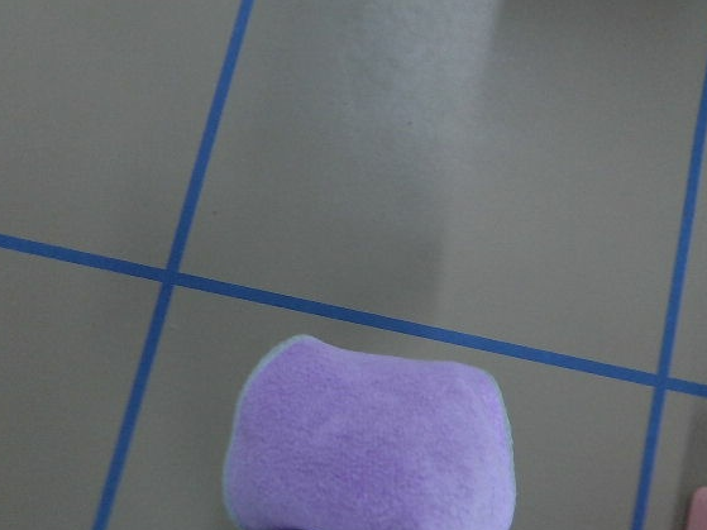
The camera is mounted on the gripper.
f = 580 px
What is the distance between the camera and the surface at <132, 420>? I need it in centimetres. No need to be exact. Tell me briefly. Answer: About 45 centimeters from the camera.
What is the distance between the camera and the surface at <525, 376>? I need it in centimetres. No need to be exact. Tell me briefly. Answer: About 46 centimeters from the camera.
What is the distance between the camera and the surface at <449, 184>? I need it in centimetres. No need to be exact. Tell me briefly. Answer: About 47 centimeters from the camera.
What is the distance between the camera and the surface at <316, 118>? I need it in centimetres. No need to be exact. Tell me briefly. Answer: About 48 centimeters from the camera.
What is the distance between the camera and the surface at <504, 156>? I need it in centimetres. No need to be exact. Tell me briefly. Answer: About 48 centimeters from the camera.
